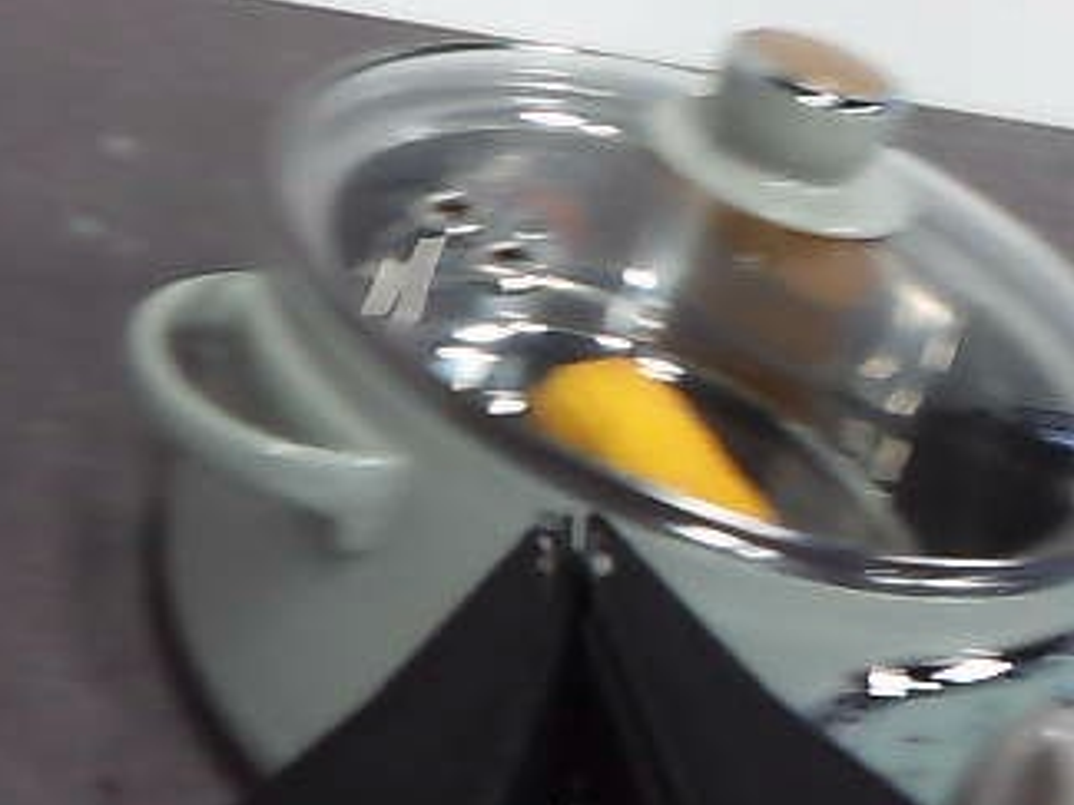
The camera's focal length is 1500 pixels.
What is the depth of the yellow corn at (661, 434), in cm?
41.8
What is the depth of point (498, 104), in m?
0.45
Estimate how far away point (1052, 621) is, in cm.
31.5
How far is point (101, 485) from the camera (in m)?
0.44
